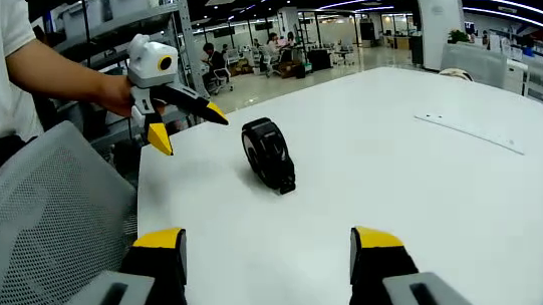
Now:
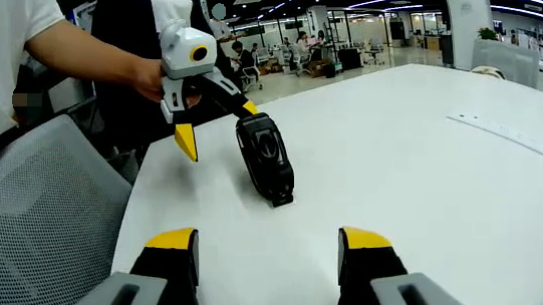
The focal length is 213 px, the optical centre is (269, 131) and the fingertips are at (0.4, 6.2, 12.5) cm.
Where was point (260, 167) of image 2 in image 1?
[268, 162]
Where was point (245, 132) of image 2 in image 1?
[253, 134]
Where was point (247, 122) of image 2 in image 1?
[255, 126]
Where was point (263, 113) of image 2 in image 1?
[266, 118]
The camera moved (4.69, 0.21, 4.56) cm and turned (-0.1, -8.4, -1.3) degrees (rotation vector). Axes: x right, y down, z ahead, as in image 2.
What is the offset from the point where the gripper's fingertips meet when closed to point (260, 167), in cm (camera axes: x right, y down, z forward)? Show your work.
In image 1: (268, 162)
Lens distortion: small
Corrected for the turn = (268, 162) rotated by (0.1, 8.4, 1.3) degrees = (299, 162)
Disparity in x = 299 − 260 = 39 px
Pixels from centre = 299 − 269 = 30 px
Depth = (focal length × move right − pixels from centre × move ahead) ÷ disparity = (213 × 4.69 − 30 × 4.56) ÷ 39 = (998.97 − 136.8) ÷ 39 = 862.17 ÷ 39 = 22.1 cm
Right of the camera = (x − centre x) × depth ÷ focal length = (260 − 269) × 22.1 ÷ 213 = -0.9 cm
Down from the camera = (y − centre y) × depth ÷ focal length = (167 − 131) × 22.1 ÷ 213 = 3.7 cm
Offset = (right, down, depth) − fingertips = (-0.9, 3.7, 22.1) − (0.4, 6.2, 12.5) = (-1.3, -2.5, 9.6) cm
Between the fingers? no
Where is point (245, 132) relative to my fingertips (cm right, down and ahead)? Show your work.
In image 1: (253, 134)
Lens distortion: small
Corrected for the turn = (253, 134) rotated by (0.1, 8.4, 1.3) degrees = (284, 134)
Disparity in x = 284 − 245 = 39 px
Pixels from centre = 284 − 269 = 15 px
Depth = (focal length × move right − pixels from centre × move ahead) ÷ disparity = (213 × 4.69 − 15 × 4.56) ÷ 39 = (998.97 − 68.4) ÷ 39 = 930.57 ÷ 39 = 23.9 cm
Right of the camera = (x − centre x) × depth ÷ focal length = (245 − 269) × 23.9 ÷ 213 = -2.7 cm
Down from the camera = (y − centre y) × depth ÷ focal length = (132 − 131) × 23.9 ÷ 213 = 0.1 cm
Offset = (right, down, depth) − fingertips = (-2.7, 0.1, 23.9) − (0.4, 6.2, 12.5) = (-3.1, -6.1, 11.4) cm
Between the fingers? no
